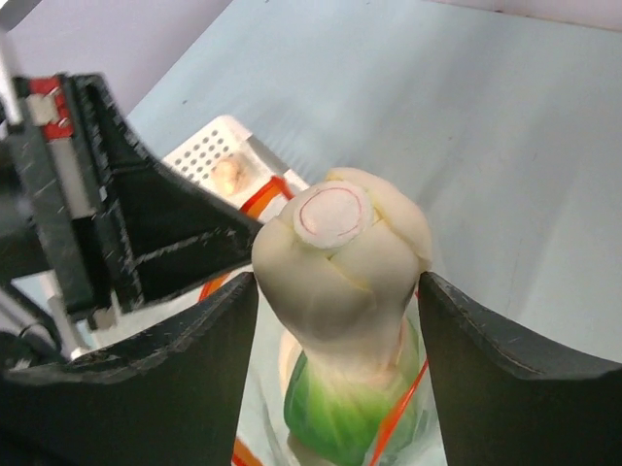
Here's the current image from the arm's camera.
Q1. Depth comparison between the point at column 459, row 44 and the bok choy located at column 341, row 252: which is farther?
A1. point at column 459, row 44

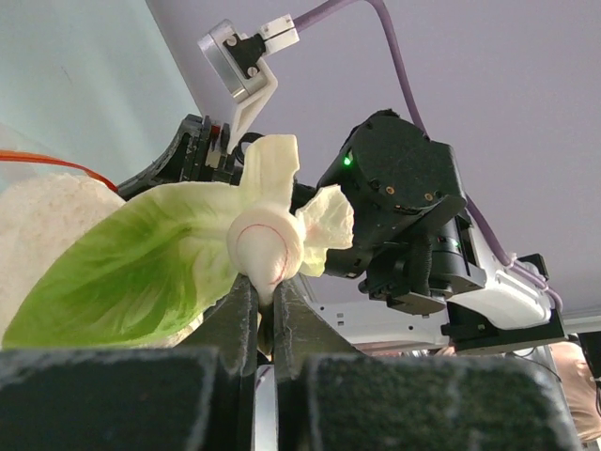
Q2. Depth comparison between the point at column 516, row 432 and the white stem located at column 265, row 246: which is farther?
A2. white stem located at column 265, row 246

